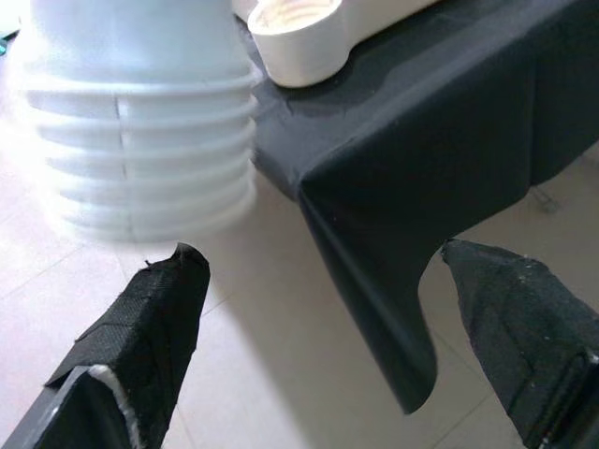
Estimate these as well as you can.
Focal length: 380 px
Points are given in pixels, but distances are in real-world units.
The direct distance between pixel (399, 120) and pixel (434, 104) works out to 2.2 cm.
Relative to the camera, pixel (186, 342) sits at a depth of 8.3 cm.
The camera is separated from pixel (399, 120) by 19.0 cm.
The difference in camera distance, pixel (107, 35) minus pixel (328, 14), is -14.4 cm.
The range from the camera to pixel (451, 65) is 20.9 cm.
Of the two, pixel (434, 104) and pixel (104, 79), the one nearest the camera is pixel (104, 79).
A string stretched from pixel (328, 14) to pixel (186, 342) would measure 20.7 cm.
